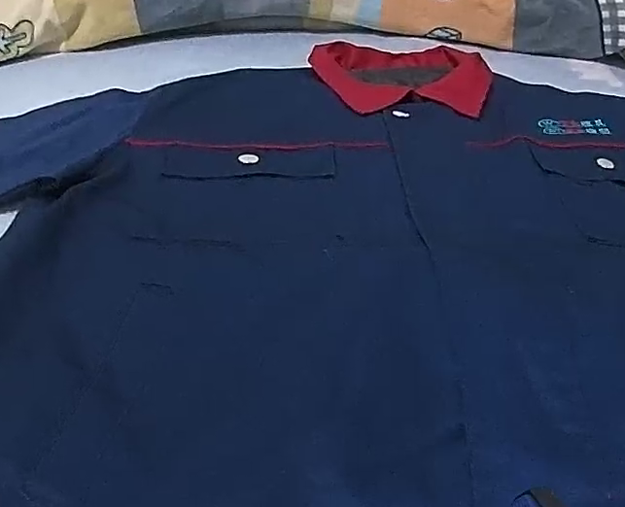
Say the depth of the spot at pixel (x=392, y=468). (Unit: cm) 18.4
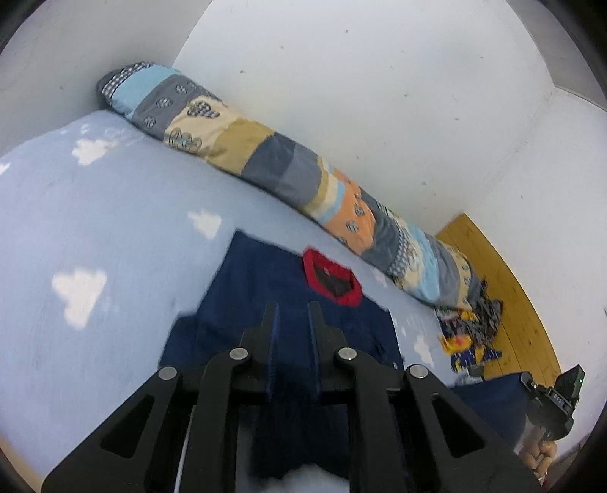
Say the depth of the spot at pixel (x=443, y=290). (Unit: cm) 78.6
